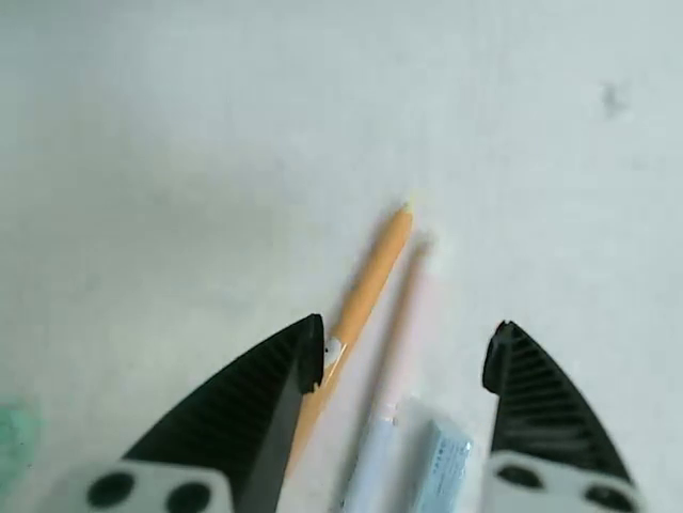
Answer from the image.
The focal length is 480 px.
The z-distance from the camera to the orange pen seen at 368,282 is 215 mm.
The z-distance from the camera to the white pen seen at 368,470 is 214 mm.
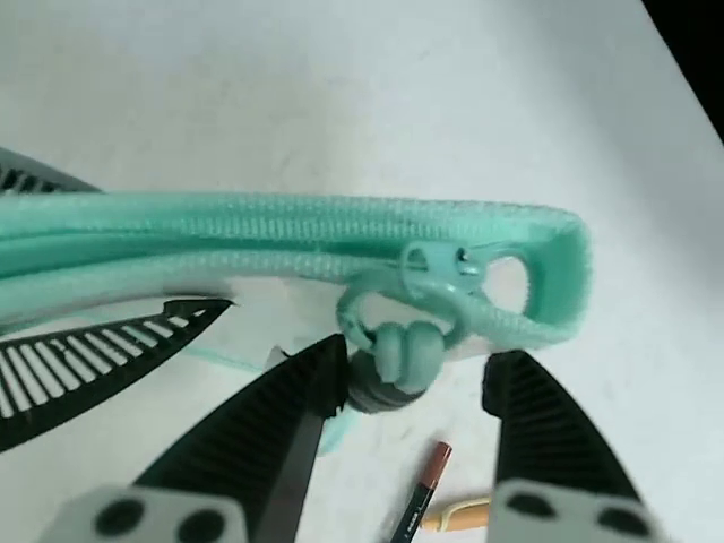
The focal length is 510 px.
The z-distance from the camera to the surface at 690,235 is 362 mm.
The z-distance from the camera to the surface at 432,487 is 287 mm.
